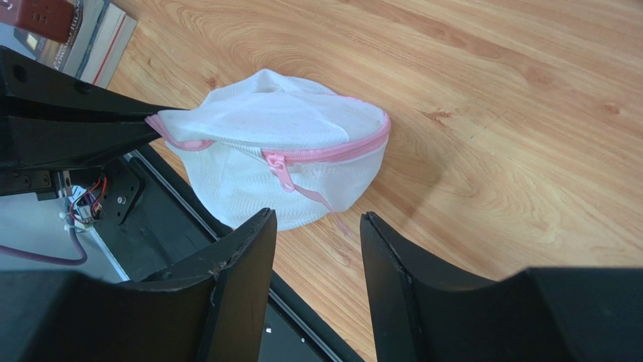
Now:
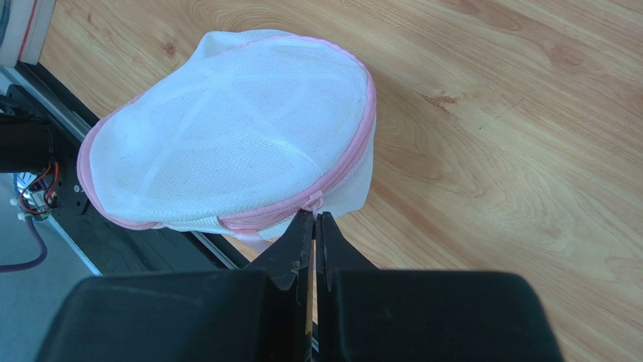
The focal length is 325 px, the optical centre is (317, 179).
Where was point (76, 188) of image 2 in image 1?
[119, 199]
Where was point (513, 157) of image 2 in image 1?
[501, 160]
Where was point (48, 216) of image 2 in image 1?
[90, 227]
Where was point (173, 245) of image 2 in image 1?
[199, 251]
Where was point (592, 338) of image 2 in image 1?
hidden
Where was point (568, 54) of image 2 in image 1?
[540, 74]
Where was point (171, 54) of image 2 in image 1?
[212, 86]
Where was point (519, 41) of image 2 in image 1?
[499, 66]
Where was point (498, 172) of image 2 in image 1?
[489, 174]
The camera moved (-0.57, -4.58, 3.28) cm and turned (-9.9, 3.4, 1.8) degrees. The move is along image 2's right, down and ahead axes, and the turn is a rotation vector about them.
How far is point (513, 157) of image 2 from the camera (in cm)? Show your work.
Match in image 1: (501, 160)
Lens distortion: small
Corrected for the turn = (501, 160) rotated by (9.9, -3.4, -1.8) degrees = (479, 98)
Disparity in y = 98 − 157 = -59 px
Pixels from centre = 98 − 179 = -81 px
Depth = (focal length × move down − pixels from centre × move ahead) / disparity = (325 × (-4.58) − (-81) × 3.28) / (-59) = (-1488.5 − (-265.68)) / (-59) = -1222.82 / (-59) = 20.7 cm
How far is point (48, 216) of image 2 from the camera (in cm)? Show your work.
Match in image 1: (90, 227)
Lens distortion: small
Corrected for the turn = (90, 227) rotated by (9.9, -3.4, -1.8) degrees = (64, 179)
Disparity in y = 179 − 216 = -37 px
Pixels from centre = 179 − 179 = 0 px
Depth = (focal length × move down − pixels from centre × move ahead) / disparity = (325 × (-4.58) − 0 × 3.28) / (-37) = (-1488.5 − 0) / (-37) = -1488.5 / (-37) = 40.2 cm
